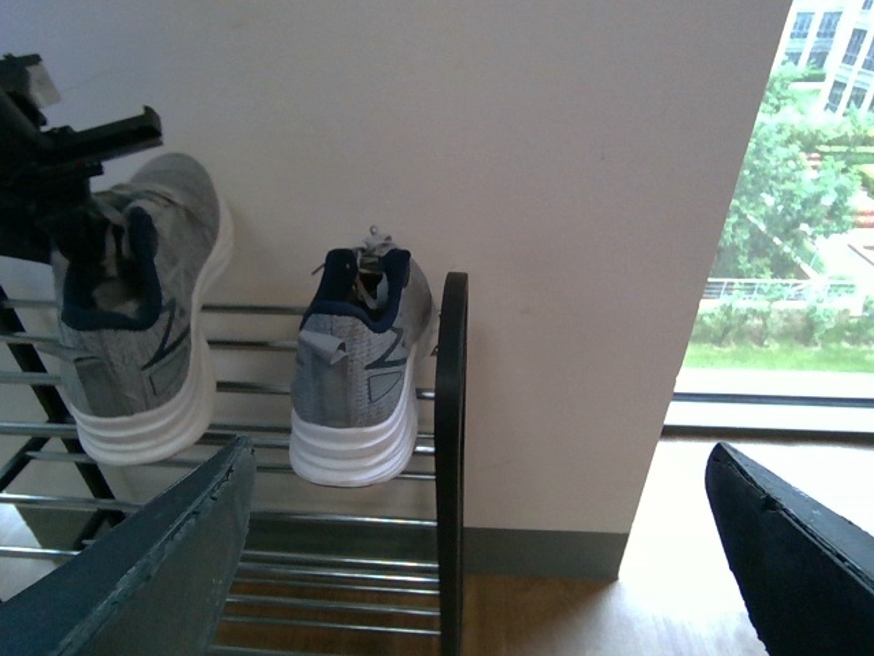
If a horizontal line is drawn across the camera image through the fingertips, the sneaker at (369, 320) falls above it.
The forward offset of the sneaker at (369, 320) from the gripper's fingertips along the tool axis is 7.9 inches.
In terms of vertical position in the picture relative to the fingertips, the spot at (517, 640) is further down.
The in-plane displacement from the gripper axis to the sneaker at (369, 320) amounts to 1.9 inches to the left and 3.2 inches down.
